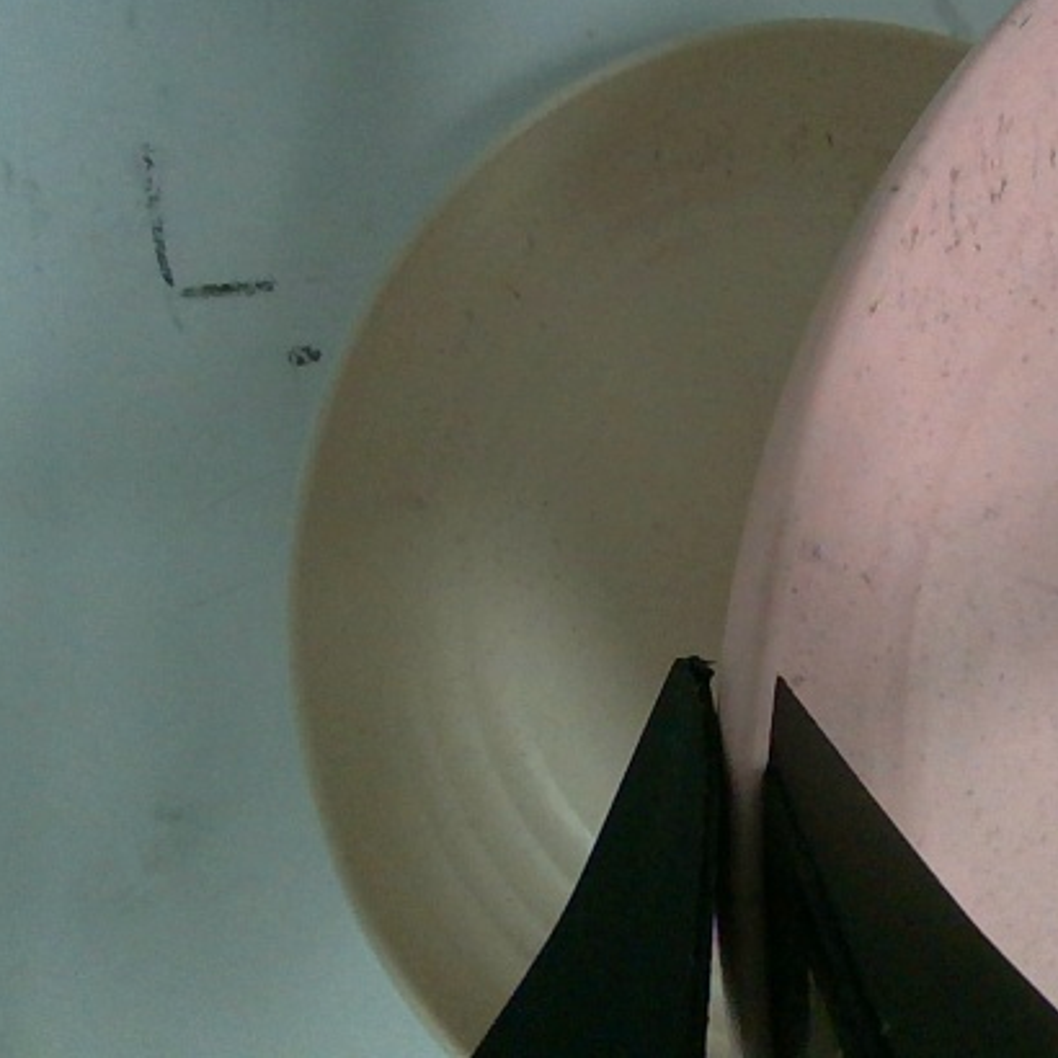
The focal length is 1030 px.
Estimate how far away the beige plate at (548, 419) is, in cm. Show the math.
Actual size ≈ 16.4 cm
Edges: (364, 918), (723, 36)
Size in the image = √((723 - 364)² + (918 - 36)²) = 952 px
Depth = focal length · actual size / size in the image = 1030 · 16.4 / 952 = 17.7 cm
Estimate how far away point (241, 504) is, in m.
0.19
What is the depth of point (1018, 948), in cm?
12.8
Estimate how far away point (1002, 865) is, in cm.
12.8
